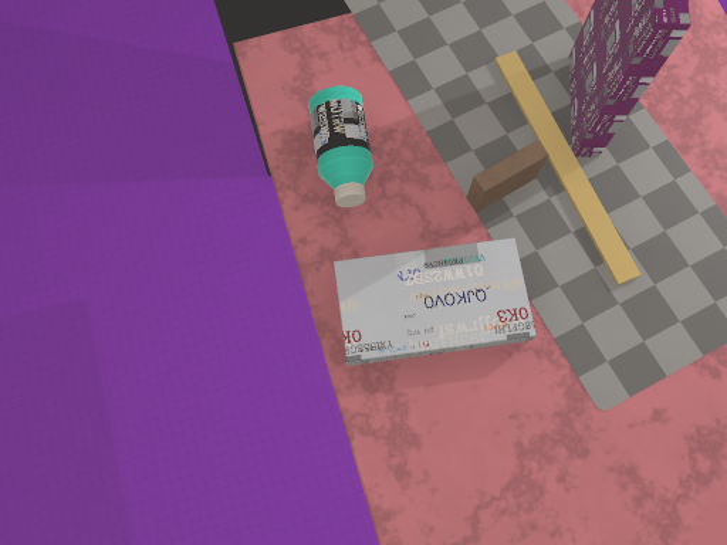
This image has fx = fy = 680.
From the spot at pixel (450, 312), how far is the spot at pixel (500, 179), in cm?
13.7
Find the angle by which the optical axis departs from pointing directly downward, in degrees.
18
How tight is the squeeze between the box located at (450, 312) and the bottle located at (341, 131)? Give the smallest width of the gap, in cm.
5.9
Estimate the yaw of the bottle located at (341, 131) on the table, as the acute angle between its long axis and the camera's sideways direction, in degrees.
81
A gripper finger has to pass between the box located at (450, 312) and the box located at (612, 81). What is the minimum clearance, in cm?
12.4
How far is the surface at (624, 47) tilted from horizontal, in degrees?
90
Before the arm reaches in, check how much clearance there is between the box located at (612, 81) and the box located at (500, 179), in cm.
4.8
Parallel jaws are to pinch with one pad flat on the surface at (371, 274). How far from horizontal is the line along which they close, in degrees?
90
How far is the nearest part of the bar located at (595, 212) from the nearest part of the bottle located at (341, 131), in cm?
16.2
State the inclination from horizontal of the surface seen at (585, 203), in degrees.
1
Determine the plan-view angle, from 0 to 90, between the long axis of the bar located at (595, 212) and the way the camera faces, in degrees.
22
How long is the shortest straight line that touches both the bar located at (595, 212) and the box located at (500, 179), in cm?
2.2
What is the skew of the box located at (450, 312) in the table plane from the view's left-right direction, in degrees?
8
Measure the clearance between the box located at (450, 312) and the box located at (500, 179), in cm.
4.0
